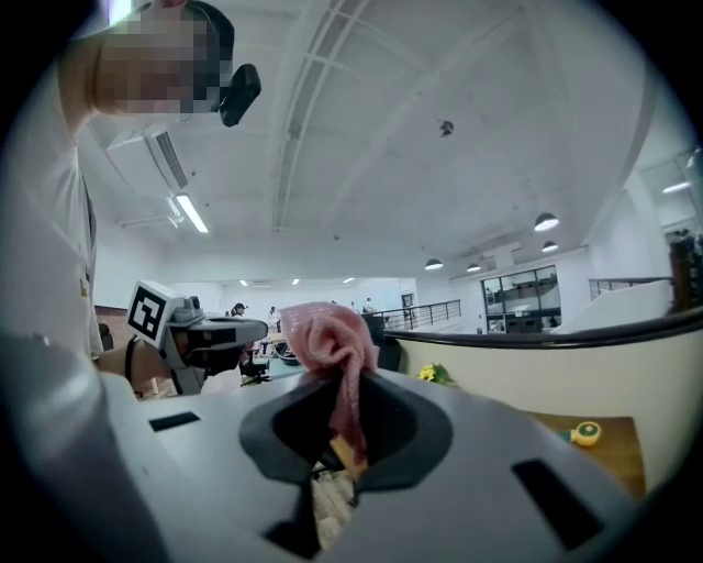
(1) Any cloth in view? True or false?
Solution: true
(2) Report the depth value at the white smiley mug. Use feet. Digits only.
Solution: white smiley mug not found
